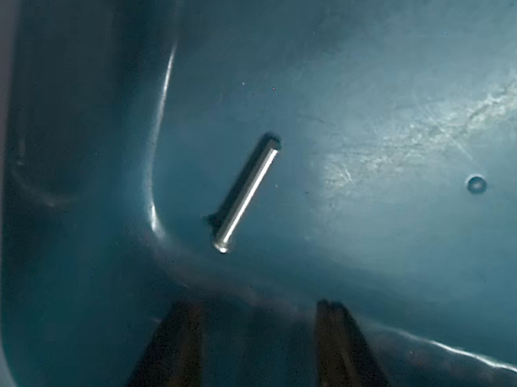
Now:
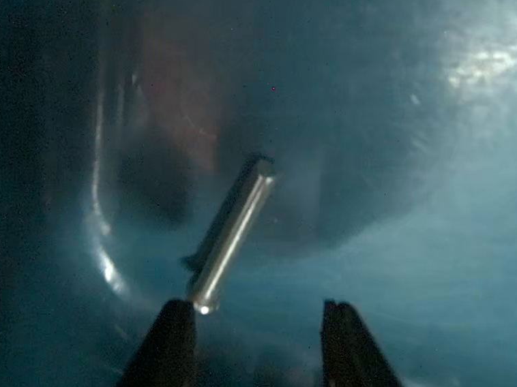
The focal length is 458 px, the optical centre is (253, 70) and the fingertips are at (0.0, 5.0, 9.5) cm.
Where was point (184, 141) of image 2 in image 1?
[218, 122]
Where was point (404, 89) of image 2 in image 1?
[361, 96]
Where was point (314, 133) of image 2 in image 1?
[304, 122]
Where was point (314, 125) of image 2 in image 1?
[304, 117]
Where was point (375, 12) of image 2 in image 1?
[346, 47]
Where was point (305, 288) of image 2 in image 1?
[293, 242]
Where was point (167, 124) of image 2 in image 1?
[207, 110]
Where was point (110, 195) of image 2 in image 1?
[160, 162]
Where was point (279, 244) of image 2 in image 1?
[276, 205]
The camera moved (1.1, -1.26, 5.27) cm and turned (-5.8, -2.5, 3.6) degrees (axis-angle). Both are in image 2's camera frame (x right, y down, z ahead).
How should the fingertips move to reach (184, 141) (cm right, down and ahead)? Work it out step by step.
Match in image 1: (218, 122)
Lens distortion: small
Without the rotation = (218, 122) rotated by (5.8, 2.5, -3.6) degrees = (240, 77)
Parallax in y = 77 - 141 = -64 px
Pixels from centre = 77 - 70 = 7 px
Depth = (focal length · move down - pixels from centre · move ahead) / parallax = (458 · (-1.26) - 7 · 5.27) / (-64) = (-577.08 - 36.89) / (-64) = -613.97 / (-64) = 9.6 cm
Right of the camera = (x - centre x) · depth / focal length = (184 - 253) · 9.6 / 458 = -1.4 cm
Down from the camera = (y - centre y) · depth / focal length = (141 - 70) · 9.6 / 458 = 1.5 cm
Offset = (right, down, depth) - fingertips = (-1.4, 1.5, 9.6) - (0.0, 5.0, 9.5) = (-1.4, -3.5, 0.1) cm
Would the fingertips close on that exact spot? no
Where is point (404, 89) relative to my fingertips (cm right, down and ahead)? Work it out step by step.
Match in image 1: (361, 96)
Lens distortion: small
Without the rotation = (361, 96) rotated by (5.8, 2.5, -3.6) degrees = (382, 42)
Parallax in y = 42 - 89 = -47 px
Pixels from centre = 42 - 70 = -28 px
Depth = (focal length · move down - pixels from centre · move ahead) / parallax = (458 · (-1.26) - (-28) · 5.27) / (-47) = (-577.08 - (-147.56)) / (-47) = -429.52 / (-47) = 9.1 cm
Right of the camera = (x - centre x) · depth / focal length = (404 - 253) · 9.1 / 458 = 3.0 cm
Down from the camera = (y - centre y) · depth / focal length = (89 - 70) · 9.1 / 458 = 0.4 cm
Offset = (right, down, depth) - fingertips = (3.0, 0.4, 9.1) - (0.0, 5.0, 9.5) = (3.0, -4.6, -0.4) cm
Would the fingertips close on that exact spot? no
